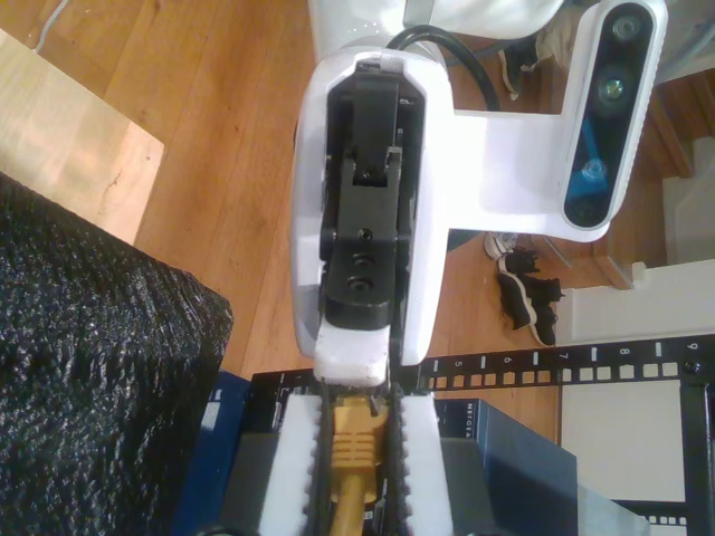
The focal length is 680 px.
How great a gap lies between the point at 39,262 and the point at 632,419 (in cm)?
345.1

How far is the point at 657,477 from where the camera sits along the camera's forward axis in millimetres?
3245

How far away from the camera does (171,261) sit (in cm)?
184.6

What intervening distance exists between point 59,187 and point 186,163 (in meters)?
1.350

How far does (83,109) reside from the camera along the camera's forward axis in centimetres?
66.7

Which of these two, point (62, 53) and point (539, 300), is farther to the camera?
point (539, 300)

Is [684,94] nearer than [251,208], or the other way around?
[251,208]

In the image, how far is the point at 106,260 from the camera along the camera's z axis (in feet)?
1.760

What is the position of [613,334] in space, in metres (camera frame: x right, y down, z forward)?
(1.406, 0.391, 3.882)

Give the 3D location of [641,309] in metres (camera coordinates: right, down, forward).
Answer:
(1.556, 0.250, 3.864)

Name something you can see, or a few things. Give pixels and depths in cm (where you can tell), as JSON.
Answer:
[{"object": "black rack", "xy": [581, 362], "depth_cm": 51.7}, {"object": "yellow-orange cable", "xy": [355, 448]}]

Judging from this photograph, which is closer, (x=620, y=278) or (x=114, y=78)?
(x=114, y=78)

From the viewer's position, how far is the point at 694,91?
15.601ft

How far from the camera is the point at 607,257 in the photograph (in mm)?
3740

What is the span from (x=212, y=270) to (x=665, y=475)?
2449mm

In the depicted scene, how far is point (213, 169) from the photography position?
2021 millimetres

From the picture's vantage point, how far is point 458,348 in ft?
10.374

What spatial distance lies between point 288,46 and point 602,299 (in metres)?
2.527
